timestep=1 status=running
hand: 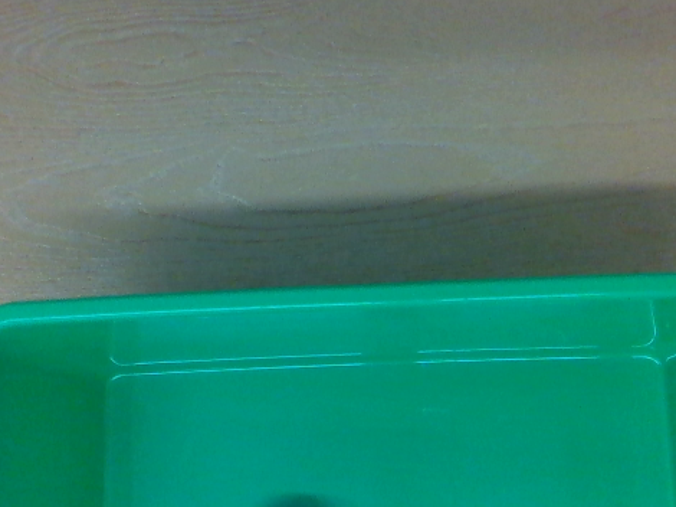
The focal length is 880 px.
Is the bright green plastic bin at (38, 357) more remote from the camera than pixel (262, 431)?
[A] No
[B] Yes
A
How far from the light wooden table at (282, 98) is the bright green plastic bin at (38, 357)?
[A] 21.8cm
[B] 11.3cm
A
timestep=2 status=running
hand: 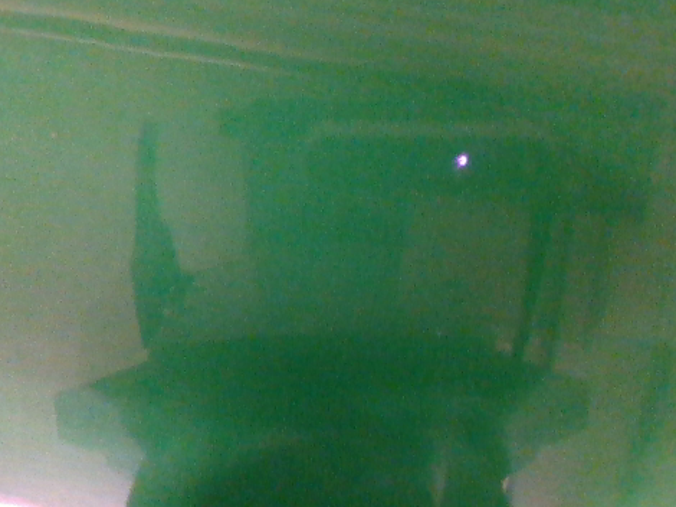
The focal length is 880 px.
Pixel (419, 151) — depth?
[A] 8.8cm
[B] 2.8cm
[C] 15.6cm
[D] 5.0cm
C
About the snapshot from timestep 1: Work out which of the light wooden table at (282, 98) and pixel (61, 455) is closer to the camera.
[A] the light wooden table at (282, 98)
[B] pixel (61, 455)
B
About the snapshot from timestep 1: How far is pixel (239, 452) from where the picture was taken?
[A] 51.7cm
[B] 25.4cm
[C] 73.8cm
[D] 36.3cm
A
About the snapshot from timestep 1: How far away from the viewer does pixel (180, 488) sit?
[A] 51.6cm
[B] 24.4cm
A
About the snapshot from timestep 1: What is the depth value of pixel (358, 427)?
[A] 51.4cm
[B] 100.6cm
A
